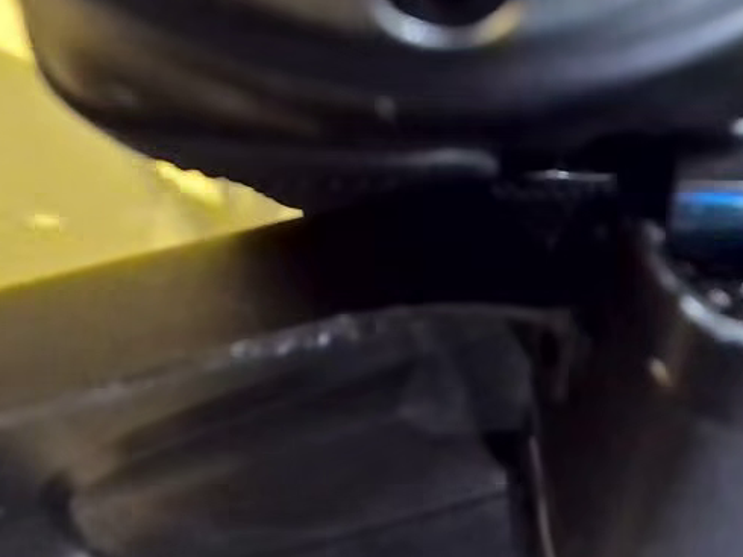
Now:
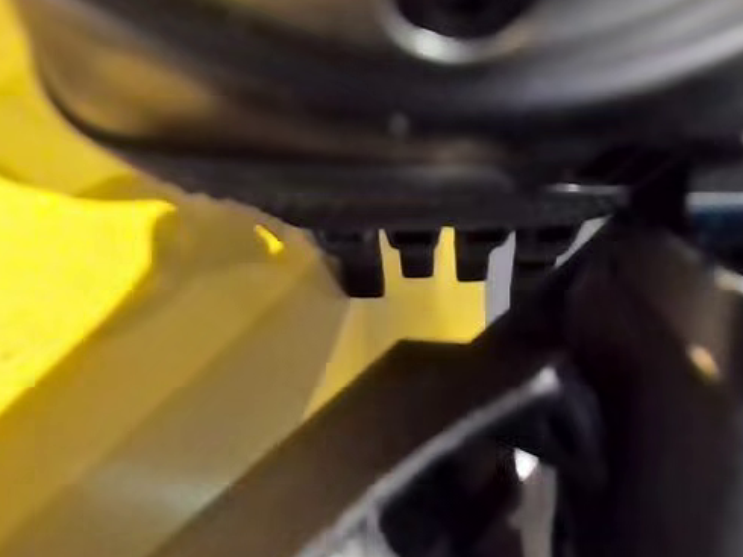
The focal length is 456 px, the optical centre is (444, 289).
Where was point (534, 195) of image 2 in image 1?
on the gripper
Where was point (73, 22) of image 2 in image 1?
moved
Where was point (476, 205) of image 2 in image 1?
on the gripper
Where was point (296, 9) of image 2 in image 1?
moved
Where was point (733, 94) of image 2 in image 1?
on the gripper
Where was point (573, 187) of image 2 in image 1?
on the gripper
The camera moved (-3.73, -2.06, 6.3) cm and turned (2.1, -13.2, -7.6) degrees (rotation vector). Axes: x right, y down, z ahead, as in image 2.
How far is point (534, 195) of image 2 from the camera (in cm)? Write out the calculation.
Same point in image 1: it moves with the camera, so can't triangulate
Depth ~ 6.0 cm
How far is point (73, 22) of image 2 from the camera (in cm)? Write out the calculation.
Same point in image 1: it moved, so can't triangulate
Depth ~ 4.5 cm
